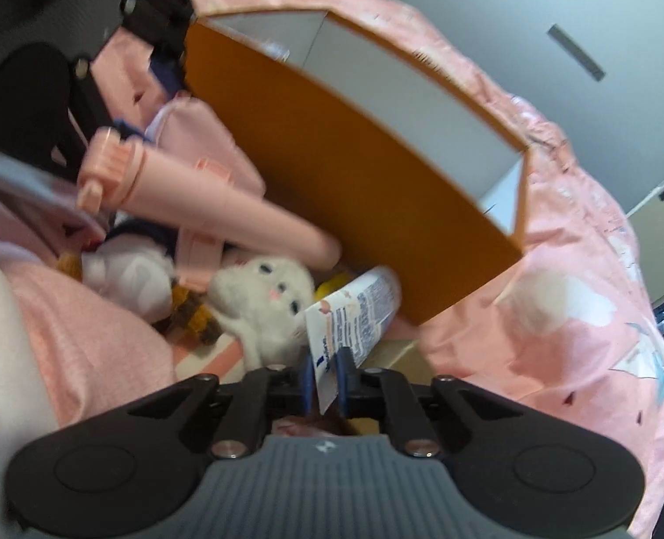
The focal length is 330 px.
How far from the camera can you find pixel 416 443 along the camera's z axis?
57mm

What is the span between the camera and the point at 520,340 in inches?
12.01

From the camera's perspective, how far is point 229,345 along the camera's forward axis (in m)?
0.154

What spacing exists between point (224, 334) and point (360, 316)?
7.2cm

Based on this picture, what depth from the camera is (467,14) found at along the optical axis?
145.3cm

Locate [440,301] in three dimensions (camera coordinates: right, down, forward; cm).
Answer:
(8.0, 2.4, 23.3)

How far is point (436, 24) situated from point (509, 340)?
2142mm

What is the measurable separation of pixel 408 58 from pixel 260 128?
0.724 ft

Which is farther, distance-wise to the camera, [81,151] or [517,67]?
[517,67]

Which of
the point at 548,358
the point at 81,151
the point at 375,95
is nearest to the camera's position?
the point at 81,151

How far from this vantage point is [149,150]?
0.383 ft

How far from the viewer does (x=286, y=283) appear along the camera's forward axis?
187 mm

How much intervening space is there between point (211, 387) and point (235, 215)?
0.102m

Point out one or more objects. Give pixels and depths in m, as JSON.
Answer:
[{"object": "white tube", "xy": [358, 314], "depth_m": 0.170}]

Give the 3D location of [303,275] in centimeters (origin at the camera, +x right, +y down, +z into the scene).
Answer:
(-1.8, 0.4, 20.1)

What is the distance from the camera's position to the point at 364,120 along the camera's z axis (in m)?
0.175

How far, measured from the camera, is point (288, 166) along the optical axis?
22.7 centimetres

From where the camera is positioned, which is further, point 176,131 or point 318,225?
point 318,225
